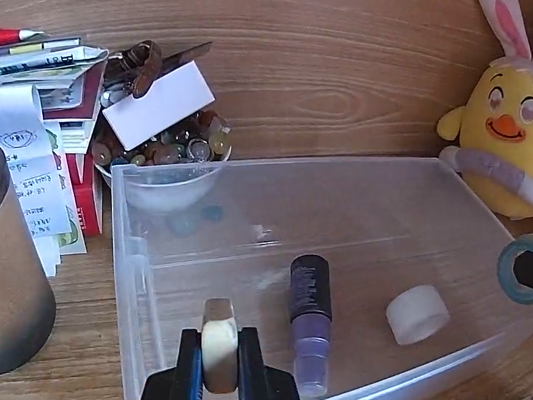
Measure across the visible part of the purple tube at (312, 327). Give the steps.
True size ≈ 2.3 cm
Opposite edges: (290, 327), (330, 327)
Apparent size = 330 - 290 = 40 px
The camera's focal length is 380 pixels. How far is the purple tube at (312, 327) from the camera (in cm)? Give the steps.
Depth = focal length * true size / apparent size = 380 * 2.3 / 40 = 21.8 cm
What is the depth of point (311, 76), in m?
0.325
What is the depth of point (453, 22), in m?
0.299
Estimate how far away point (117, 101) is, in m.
0.232
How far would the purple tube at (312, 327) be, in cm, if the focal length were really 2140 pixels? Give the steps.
Depth = focal length * true size / apparent size = 2140 * 2.3 / 40 = 123.0 cm
